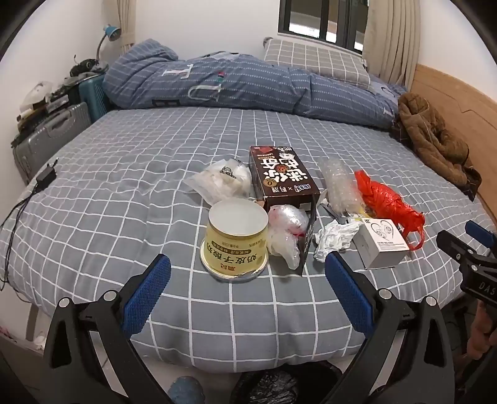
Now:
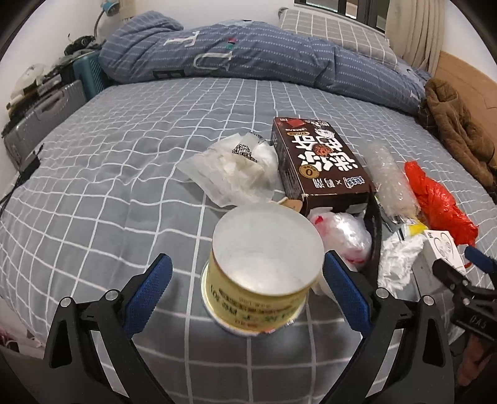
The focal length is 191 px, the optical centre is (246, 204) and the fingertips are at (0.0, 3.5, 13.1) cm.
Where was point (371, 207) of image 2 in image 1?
[314, 204]
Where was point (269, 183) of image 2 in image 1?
[245, 193]
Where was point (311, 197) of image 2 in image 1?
[270, 198]
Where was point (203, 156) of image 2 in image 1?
[201, 175]
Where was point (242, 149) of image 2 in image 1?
[226, 170]
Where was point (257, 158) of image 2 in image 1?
[237, 176]
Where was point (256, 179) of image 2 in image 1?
[236, 190]
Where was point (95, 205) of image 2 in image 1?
[121, 207]
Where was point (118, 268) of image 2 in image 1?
[143, 246]
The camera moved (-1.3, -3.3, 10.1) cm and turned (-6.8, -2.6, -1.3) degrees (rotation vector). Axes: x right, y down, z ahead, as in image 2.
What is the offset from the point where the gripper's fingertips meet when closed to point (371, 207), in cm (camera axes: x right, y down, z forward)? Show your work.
Match in image 1: (314, 204)
Lens distortion: too large to triangulate
Depth by eye ≈ 15.1 cm
Right of the camera ≈ 11.6 cm
Down from the camera ≈ 0.3 cm
From the fingertips = (right, down, depth) - fingertips = (11.6, 0.3, 15.1) - (0.0, 3.5, 13.1) = (11.6, -3.2, 2.0) cm
If I closed now, would that point be between the fingertips? no
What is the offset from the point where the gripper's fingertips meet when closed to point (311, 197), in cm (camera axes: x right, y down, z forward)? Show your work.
Match in image 1: (270, 198)
Lens distortion: too large to triangulate
Depth by eye ≈ 16.7 cm
Right of the camera ≈ 5.9 cm
Down from the camera ≈ -0.6 cm
From the fingertips = (right, down, depth) - fingertips = (5.9, -0.6, 16.7) - (0.0, 3.5, 13.1) = (5.9, -4.1, 3.6) cm
If I closed now, would that point be between the fingertips? no
